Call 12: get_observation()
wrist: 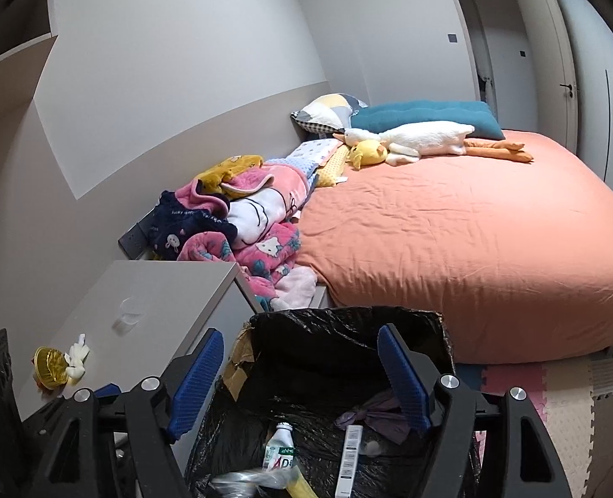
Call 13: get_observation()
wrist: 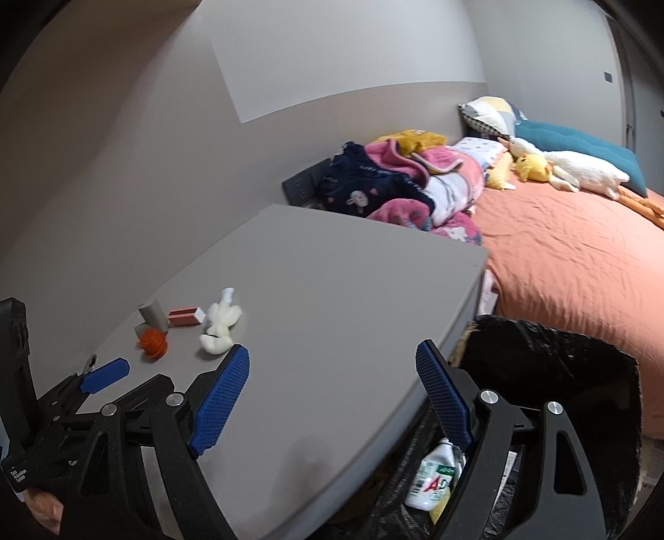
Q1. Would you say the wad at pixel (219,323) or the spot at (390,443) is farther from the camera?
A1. The wad at pixel (219,323).

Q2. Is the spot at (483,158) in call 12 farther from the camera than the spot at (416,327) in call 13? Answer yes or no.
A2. Yes.

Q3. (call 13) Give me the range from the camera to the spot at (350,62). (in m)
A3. About 0.583 m.

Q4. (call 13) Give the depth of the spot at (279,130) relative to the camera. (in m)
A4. About 0.535 m.

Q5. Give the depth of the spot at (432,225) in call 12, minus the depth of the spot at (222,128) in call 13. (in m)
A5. 0.348 m.

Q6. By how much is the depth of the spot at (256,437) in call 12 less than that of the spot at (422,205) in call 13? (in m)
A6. 0.099 m.

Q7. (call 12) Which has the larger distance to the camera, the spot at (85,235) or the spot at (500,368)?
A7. The spot at (500,368).

